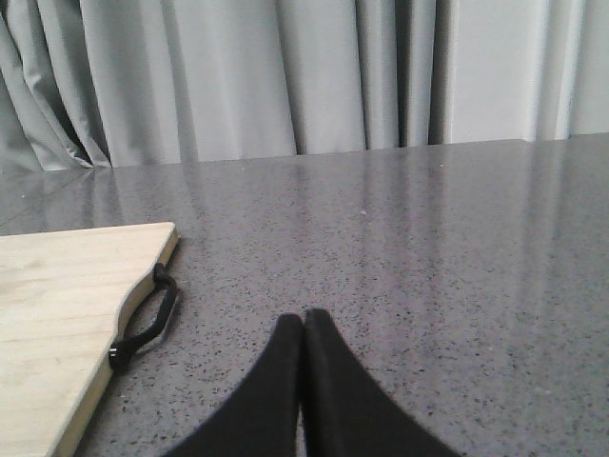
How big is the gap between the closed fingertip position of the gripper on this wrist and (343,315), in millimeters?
195

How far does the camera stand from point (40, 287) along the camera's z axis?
336 mm

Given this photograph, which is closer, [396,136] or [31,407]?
[31,407]

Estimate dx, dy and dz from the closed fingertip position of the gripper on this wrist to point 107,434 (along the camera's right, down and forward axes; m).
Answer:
(-0.097, 0.072, 0.109)

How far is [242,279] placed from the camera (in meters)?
0.36

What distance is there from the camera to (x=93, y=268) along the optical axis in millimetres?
358

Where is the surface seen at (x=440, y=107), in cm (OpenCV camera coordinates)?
(20.7, -17.5, 73.4)

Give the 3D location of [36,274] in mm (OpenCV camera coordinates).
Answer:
(-206, 43, 356)

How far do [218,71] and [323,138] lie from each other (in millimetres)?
189

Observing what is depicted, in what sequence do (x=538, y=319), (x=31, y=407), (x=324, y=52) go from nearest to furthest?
(x=31, y=407) → (x=538, y=319) → (x=324, y=52)

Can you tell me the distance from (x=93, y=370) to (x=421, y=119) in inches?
24.22

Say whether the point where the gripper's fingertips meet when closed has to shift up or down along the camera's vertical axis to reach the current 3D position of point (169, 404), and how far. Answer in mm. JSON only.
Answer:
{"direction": "down", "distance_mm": 64}

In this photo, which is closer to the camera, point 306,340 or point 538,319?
point 306,340

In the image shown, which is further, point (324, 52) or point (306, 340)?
point (324, 52)

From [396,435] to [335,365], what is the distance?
0.02 m

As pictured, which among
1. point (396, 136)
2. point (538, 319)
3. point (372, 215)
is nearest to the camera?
point (538, 319)

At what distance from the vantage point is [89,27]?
665 mm

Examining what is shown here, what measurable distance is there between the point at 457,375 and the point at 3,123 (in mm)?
755

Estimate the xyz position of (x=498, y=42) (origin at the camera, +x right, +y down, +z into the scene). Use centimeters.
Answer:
(27.5, -25.5, 68.1)

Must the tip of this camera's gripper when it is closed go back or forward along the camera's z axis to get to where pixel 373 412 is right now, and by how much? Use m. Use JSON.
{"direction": "back", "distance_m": 0.045}

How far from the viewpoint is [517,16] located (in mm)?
667

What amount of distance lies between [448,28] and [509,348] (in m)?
0.55

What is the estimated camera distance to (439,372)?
0.825ft

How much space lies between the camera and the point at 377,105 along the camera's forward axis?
0.72 m

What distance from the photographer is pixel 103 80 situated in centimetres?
68.9

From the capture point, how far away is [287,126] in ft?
2.40

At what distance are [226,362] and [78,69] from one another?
0.59 metres
